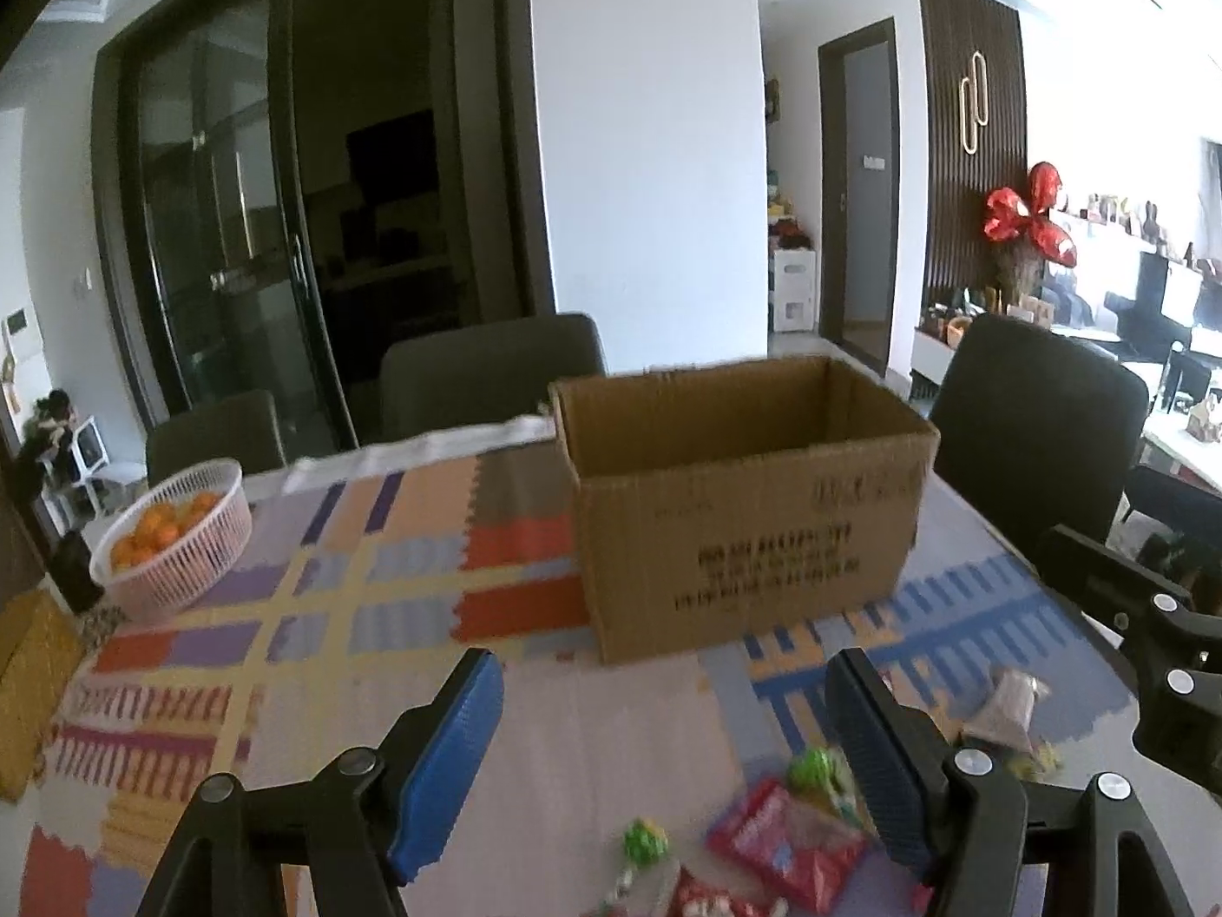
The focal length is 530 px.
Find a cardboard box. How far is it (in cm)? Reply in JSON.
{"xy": [754, 496], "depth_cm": 28.9}
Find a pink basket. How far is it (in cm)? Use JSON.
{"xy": [209, 555], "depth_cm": 42.3}
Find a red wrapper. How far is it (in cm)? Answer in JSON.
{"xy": [792, 845], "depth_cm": 22.7}
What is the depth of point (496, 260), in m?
1.355
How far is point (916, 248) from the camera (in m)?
2.143
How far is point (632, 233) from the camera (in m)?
1.243
